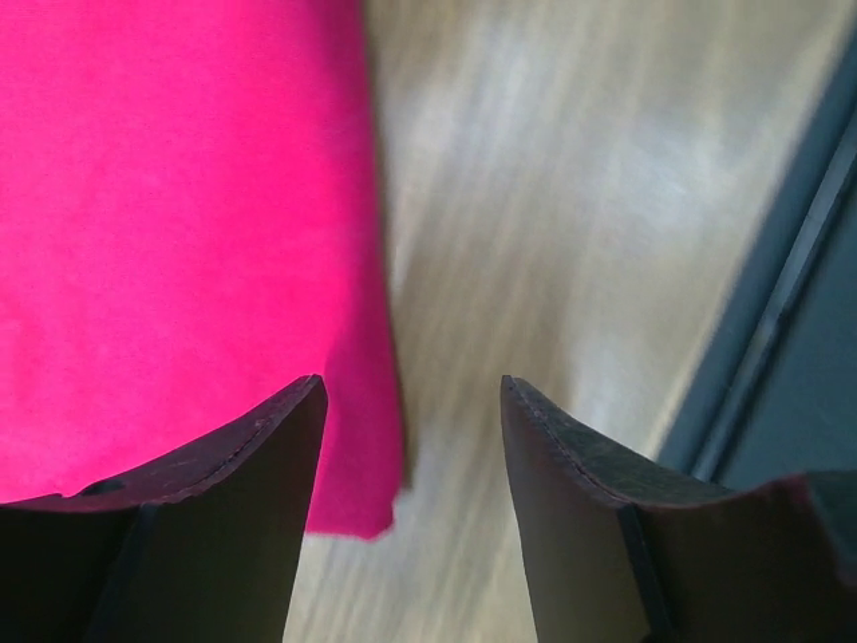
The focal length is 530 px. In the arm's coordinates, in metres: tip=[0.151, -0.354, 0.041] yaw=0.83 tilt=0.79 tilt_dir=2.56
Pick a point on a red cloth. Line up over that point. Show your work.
Red cloth: pixel (192, 261)
Where the gripper would land: (428, 368)
Offset right in the picture ≈ -0.077 m
Offset up in the picture ≈ 0.037 m
Picture right, in the arm's axes = (cos(yaw), sin(yaw)) = (cos(0.83), sin(0.83)) = (0.675, 0.738)
Picture up, in the arm's axes = (-sin(yaw), cos(yaw)) = (-0.738, 0.675)
Move = offset right × picture right + offset up × picture up = -0.077 × (0.675, 0.738) + 0.037 × (-0.738, 0.675) = (-0.079, -0.032) m
Target = tip + move = (0.151, -0.354) + (-0.079, -0.032) = (0.072, -0.386) m
Distance to move = √((-0.079)² + (-0.032)²) = 0.085 m
Lined up before the move (within 0.02 m)? 0.085 ≥ 0.02, so no
